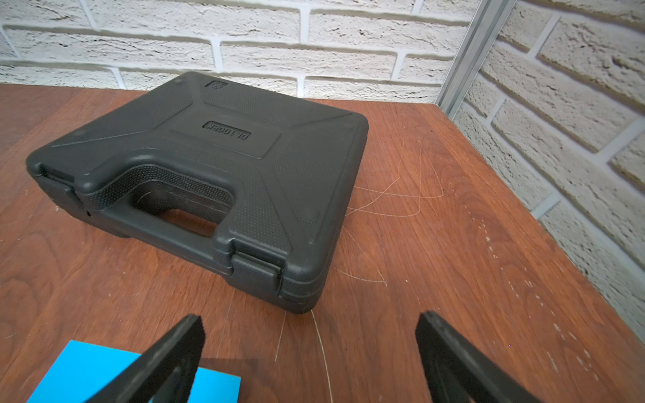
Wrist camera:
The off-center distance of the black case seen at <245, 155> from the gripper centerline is 54 millimeters left.
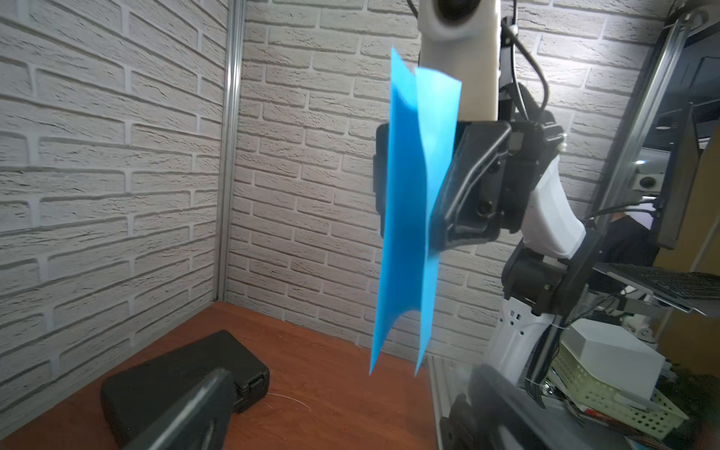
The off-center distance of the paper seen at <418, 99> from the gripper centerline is 22 millimeters right.
